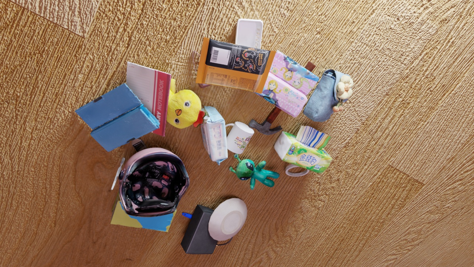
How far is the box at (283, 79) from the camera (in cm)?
113.7
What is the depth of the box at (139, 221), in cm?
127.1
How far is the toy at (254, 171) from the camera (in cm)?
129.3
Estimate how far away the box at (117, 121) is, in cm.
107.0
